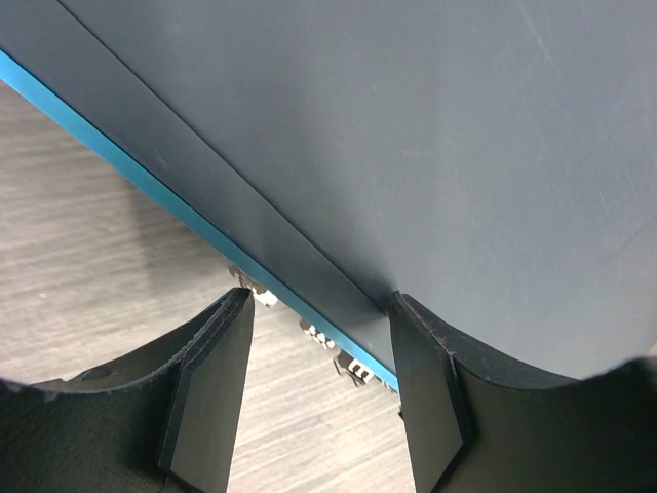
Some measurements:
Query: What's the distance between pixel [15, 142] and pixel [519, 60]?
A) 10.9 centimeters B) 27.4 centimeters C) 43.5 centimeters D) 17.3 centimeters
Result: D
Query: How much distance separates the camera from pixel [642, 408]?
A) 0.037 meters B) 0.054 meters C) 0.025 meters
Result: A
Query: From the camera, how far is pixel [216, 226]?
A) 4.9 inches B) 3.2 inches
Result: A
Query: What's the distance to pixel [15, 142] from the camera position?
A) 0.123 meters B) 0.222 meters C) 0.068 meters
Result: A
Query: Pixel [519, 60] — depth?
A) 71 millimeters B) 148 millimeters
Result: B
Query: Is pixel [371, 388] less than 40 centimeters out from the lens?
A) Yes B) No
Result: A
